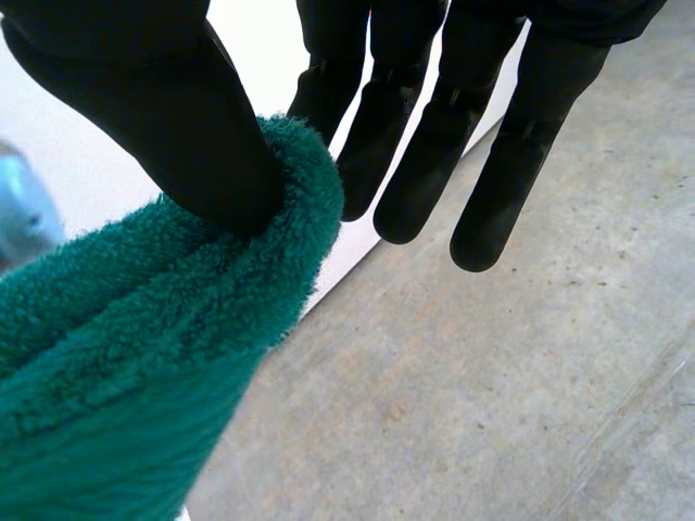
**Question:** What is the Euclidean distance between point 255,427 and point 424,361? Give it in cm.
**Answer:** Close to 35.9 centimetres.

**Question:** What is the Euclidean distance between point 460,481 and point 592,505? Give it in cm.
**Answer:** Close to 16.6 centimetres.

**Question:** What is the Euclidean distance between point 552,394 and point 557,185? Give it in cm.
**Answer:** Close to 44.0 centimetres.

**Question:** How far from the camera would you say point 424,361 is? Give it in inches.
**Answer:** Somewhere near 29.9 inches.

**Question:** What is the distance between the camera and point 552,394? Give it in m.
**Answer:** That's 0.634 metres.

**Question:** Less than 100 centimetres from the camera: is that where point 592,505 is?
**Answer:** yes

